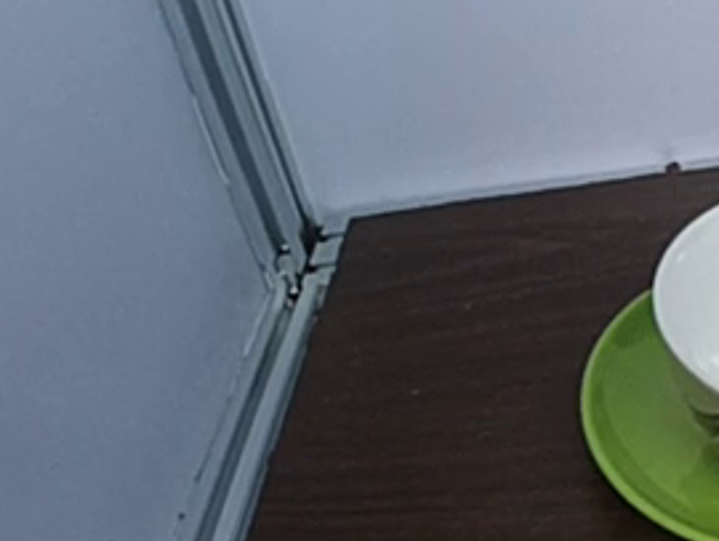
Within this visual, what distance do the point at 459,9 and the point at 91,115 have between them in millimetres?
197

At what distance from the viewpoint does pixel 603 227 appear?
41.9cm

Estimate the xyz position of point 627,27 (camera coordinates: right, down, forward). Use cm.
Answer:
(13.7, -12.6, 43.8)

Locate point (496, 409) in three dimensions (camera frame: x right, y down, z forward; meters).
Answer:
(0.052, 0.053, 0.336)

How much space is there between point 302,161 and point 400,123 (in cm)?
6.4

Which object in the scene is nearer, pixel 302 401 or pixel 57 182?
pixel 57 182

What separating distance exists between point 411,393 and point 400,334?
0.136 feet

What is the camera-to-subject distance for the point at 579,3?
17.18 inches

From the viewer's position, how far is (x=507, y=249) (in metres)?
0.425

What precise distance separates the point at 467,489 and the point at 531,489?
23mm

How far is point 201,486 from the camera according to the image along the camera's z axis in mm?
372

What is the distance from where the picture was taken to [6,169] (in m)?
0.314

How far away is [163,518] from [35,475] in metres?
0.084

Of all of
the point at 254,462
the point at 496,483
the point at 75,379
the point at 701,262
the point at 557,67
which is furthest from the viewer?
the point at 557,67

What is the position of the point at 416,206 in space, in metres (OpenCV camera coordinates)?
(0.033, -0.037, 0.514)

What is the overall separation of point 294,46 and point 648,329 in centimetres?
26.0

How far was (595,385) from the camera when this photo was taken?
0.302 meters

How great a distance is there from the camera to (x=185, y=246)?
1.439 feet

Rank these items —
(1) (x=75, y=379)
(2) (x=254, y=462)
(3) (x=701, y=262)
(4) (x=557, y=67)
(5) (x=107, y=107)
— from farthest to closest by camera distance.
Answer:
(4) (x=557, y=67) → (5) (x=107, y=107) → (2) (x=254, y=462) → (1) (x=75, y=379) → (3) (x=701, y=262)

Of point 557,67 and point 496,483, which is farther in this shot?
point 557,67

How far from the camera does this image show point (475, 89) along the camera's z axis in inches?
18.67

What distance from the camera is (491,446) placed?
1.050ft

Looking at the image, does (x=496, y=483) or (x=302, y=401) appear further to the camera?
(x=302, y=401)
